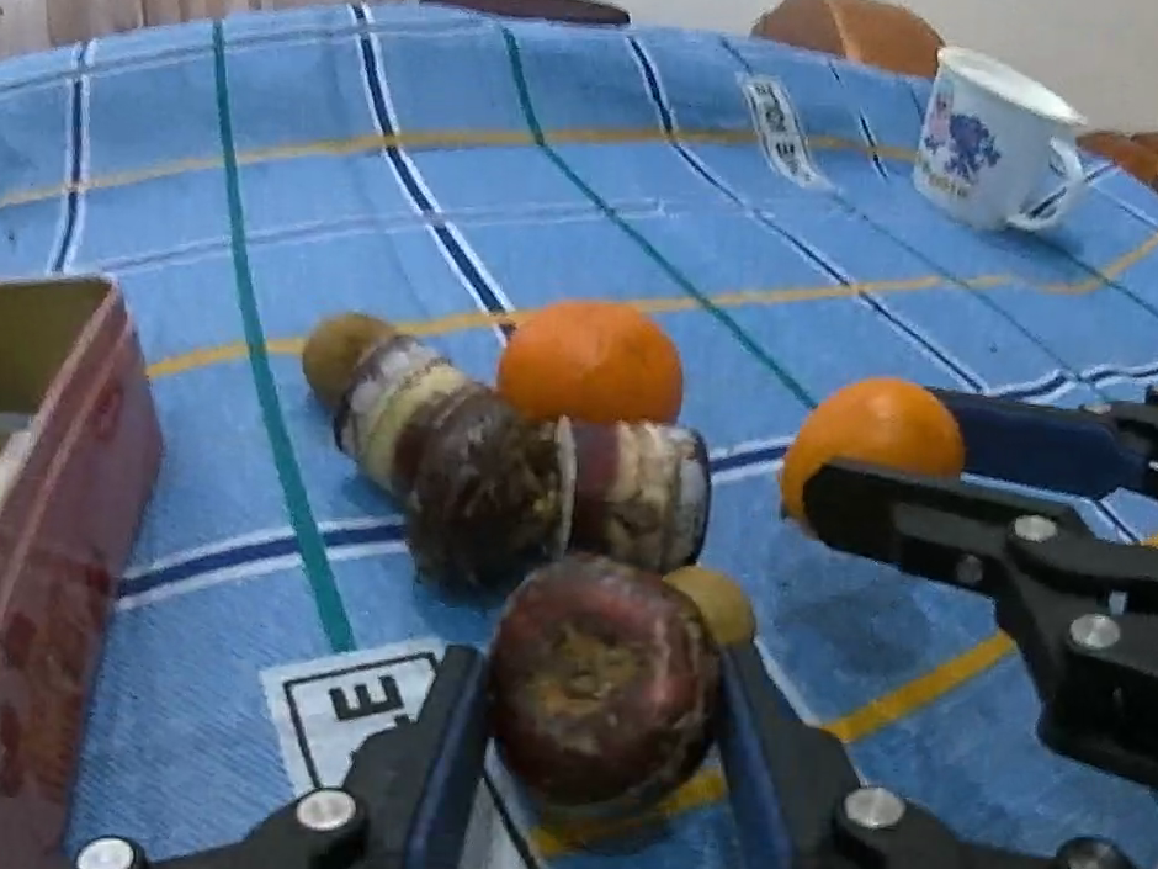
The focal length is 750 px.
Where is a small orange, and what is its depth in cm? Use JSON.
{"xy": [577, 360], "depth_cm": 17.8}
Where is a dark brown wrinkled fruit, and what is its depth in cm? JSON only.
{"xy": [605, 660], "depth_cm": 10.8}
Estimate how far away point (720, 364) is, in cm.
23.9
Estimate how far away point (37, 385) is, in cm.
16.4
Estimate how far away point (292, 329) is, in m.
0.218
